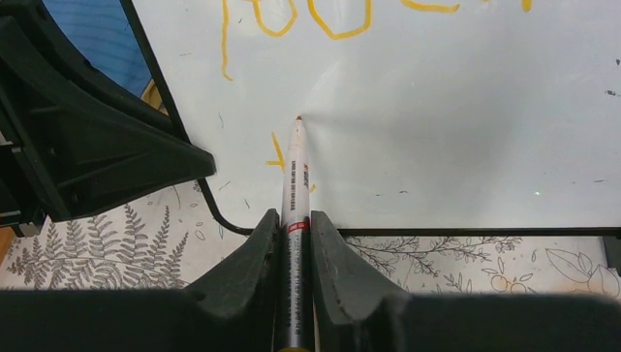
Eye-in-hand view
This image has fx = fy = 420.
### How much greater is the camera distance to point (190, 218) than to point (153, 139), in mm? Roughly is fine. Use a full sentence.
Point (190, 218) is farther from the camera than point (153, 139) by 92 millimeters.

### Identify the one closer to the camera: point (443, 206) or the orange marker at (295, 175). Use a full sentence.
Looking at point (443, 206) and the orange marker at (295, 175), the camera sits closer to the orange marker at (295, 175).

### Estimate depth: point (49, 80). Give it in mm. Roughly is fine. Use a full sentence.
The range from the camera to point (49, 80) is 181 millimeters.

### Depth of point (39, 81) from the viewer, in mm? Roughly is fine. Use a full sentence.
The depth of point (39, 81) is 175 millimeters.

### How much deeper does point (169, 145) sit in the image than point (399, 79), in mm? Roughly is fine. Use a full sentence.
Point (169, 145) sits deeper in the scene than point (399, 79), by 31 millimeters.

